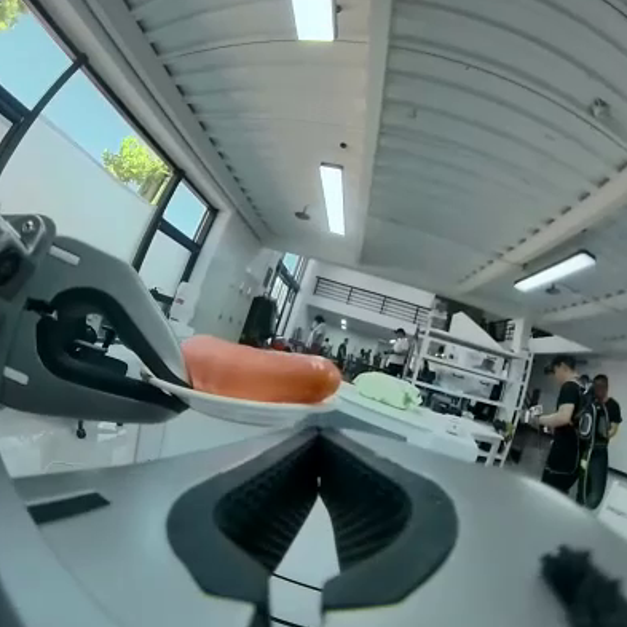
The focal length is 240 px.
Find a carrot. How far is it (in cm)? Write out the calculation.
Pixel: (222, 369)
Edge pixels: (254, 400), (263, 349)
Size in pixels = √((263 - 254)² + (400 - 349)²) = 52 px
Actual size ≈ 2.3 cm
Distance = focal length · actual size / size in pixels = 240 · 2.3 / 52 = 10.6 cm
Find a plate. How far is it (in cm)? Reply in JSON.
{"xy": [262, 414], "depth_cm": 10.0}
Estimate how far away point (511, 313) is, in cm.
344.1
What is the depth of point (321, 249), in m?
3.83
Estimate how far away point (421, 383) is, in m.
3.22
